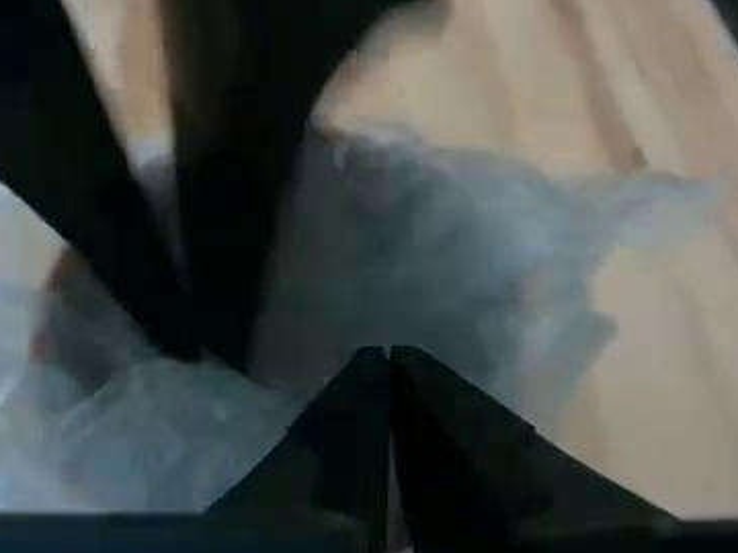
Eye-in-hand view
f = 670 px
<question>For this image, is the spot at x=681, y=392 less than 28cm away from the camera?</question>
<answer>yes</answer>
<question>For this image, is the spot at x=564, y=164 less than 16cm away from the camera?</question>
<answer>no</answer>
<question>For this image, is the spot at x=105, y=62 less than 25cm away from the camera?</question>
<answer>no</answer>
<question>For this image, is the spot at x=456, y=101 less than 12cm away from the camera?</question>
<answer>no</answer>
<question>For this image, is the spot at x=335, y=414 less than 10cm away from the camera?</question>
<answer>yes</answer>
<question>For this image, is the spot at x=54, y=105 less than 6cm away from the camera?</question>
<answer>no</answer>
